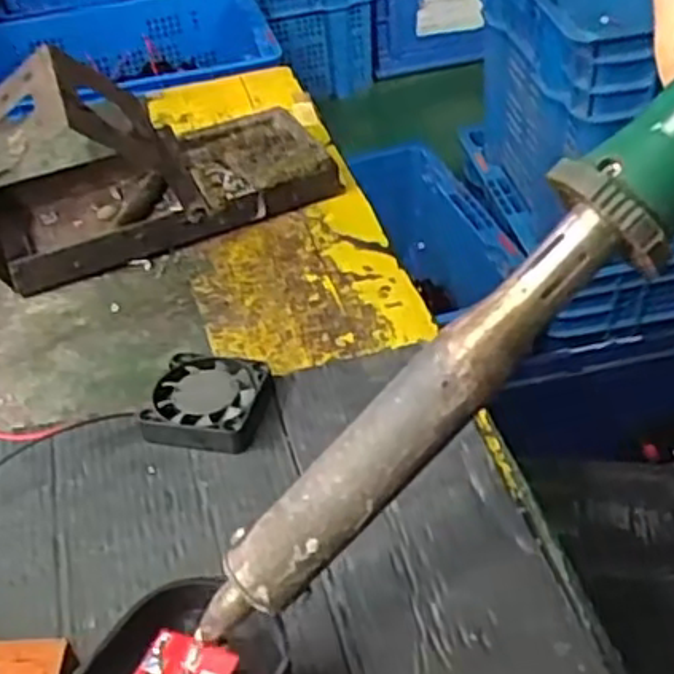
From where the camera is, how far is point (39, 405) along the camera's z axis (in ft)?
1.15

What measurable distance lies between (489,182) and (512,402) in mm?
338

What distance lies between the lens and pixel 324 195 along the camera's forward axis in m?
0.44

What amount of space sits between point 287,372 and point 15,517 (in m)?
0.12

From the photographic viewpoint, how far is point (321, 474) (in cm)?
21.1

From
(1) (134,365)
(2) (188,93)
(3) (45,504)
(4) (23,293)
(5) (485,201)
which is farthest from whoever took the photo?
(5) (485,201)

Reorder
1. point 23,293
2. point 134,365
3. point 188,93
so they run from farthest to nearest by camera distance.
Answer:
point 188,93 > point 23,293 > point 134,365

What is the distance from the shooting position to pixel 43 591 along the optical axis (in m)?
0.28

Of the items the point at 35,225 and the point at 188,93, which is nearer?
the point at 35,225

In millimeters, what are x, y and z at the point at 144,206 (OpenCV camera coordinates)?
(-94, -64, 439)

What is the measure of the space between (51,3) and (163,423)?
168.5 cm

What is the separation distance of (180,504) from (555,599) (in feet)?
0.41

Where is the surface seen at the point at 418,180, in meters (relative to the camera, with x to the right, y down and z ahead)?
(0.118, -0.227, 1.308)

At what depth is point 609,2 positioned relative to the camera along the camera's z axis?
1.22 m

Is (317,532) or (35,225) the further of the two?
(35,225)

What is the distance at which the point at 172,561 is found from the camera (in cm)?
28.4

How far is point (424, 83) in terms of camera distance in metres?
2.11

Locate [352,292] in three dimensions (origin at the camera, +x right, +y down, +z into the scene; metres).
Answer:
(0.007, -0.019, 0.386)

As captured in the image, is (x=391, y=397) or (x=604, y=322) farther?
(x=604, y=322)

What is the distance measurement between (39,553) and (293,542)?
12.0cm

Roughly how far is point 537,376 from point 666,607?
657 millimetres

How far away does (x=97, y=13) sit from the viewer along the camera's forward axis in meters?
1.81

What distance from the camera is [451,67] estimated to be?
210.9cm
